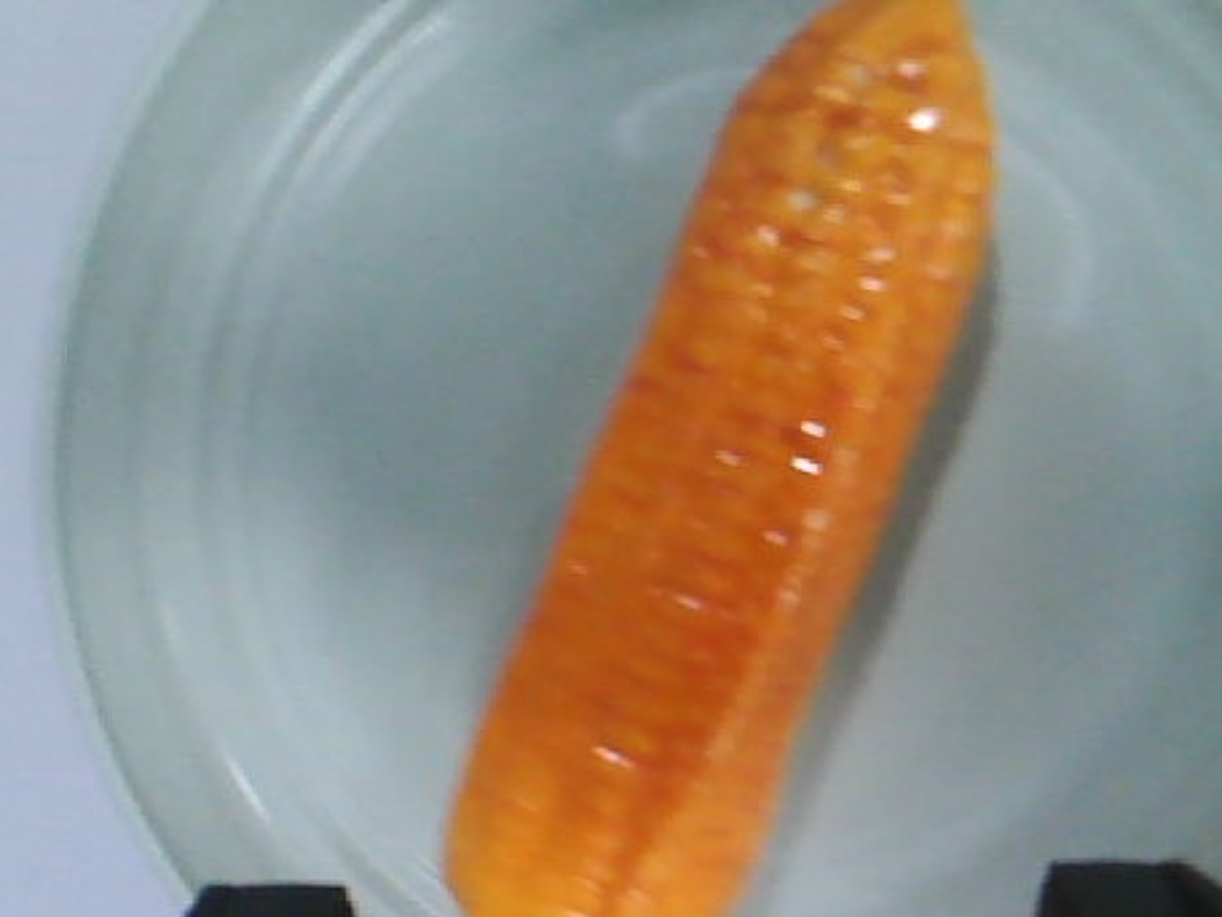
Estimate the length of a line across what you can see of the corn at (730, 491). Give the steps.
Real size: about 3.8 cm
Endpoints: (598, 440), (878, 548)
Size in the image = sqrt((878 - 598)^2 + (548 - 440)^2) = 300 px
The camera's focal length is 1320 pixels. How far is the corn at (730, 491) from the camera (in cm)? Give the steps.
Depth = focal length * real size / size in the image = 1320 * 3.8 / 300 = 16.7 cm
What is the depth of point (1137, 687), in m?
0.182
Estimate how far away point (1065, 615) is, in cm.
18.5
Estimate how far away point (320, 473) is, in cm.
20.8
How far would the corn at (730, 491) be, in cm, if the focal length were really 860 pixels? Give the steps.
Depth = focal length * real size / size in the image = 860 * 3.8 / 300 = 10.9 cm
